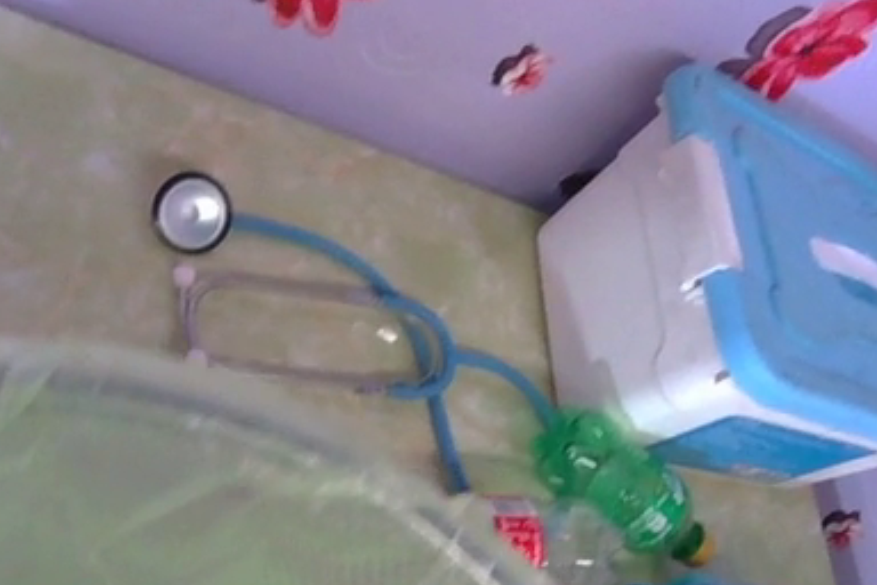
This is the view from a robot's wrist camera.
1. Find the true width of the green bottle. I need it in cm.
5
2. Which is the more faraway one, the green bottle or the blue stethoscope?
green bottle
